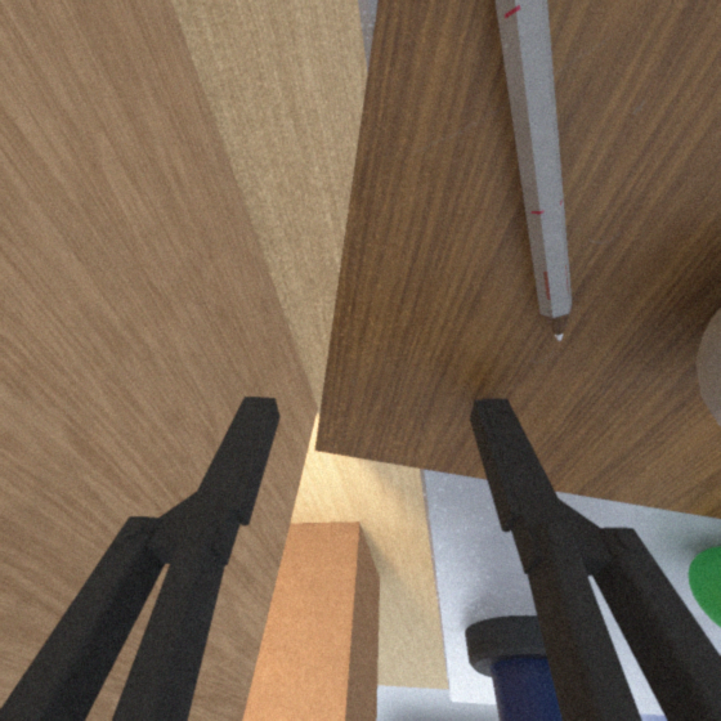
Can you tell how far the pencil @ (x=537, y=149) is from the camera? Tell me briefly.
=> Roughly 6.7 cm.
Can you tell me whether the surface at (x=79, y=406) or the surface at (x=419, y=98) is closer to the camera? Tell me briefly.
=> The surface at (x=419, y=98) is nearer the lens.
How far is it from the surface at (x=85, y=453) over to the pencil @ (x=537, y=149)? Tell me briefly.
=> Just about 38.9 cm.
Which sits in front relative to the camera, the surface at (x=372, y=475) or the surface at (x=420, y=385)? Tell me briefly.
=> Should be the surface at (x=420, y=385).
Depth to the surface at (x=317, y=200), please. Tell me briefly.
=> The camera is 64.5 cm from the surface at (x=317, y=200).
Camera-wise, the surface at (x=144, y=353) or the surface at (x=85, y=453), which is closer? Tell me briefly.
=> The surface at (x=85, y=453) is closer.
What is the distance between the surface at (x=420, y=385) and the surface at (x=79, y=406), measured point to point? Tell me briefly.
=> Estimated: 33.1 cm.
